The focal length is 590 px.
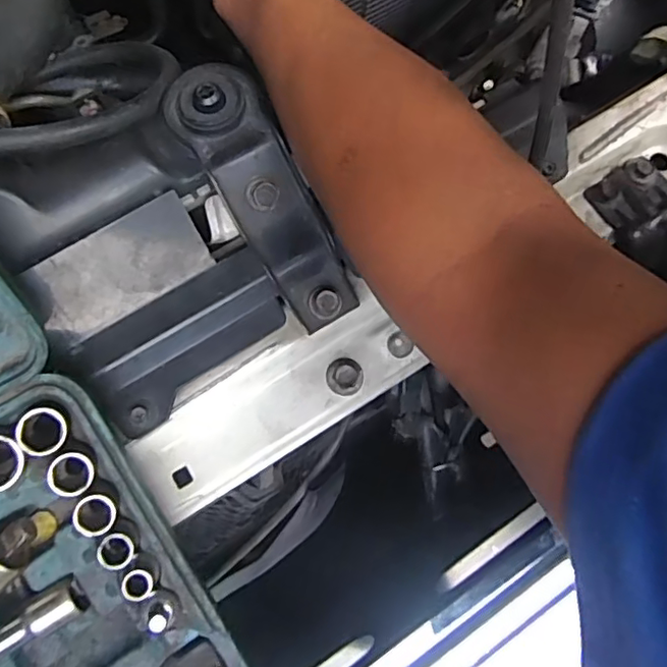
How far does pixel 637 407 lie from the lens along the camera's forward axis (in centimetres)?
15.9

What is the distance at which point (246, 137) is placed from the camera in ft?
0.935

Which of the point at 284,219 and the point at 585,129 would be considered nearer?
the point at 284,219

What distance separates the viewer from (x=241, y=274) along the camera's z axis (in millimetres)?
293

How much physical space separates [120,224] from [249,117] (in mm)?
83

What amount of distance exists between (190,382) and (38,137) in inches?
5.26

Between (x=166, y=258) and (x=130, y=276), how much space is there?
0.019 metres

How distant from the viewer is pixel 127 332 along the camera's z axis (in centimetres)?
28.5

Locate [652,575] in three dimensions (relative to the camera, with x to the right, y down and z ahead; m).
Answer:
(0.075, 0.056, 0.155)

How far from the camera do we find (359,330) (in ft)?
1.044

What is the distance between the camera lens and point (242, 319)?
298 millimetres

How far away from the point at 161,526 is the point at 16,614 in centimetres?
6.7

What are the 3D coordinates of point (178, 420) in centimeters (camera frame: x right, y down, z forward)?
(-7.8, 4.0, 29.4)

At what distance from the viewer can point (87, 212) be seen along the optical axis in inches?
10.91

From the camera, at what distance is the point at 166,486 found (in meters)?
0.299

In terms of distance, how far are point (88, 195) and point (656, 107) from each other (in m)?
0.313

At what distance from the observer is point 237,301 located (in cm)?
29.6

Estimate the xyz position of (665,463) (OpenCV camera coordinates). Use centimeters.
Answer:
(7.8, 2.9, 15.3)

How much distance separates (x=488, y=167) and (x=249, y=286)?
0.128 metres
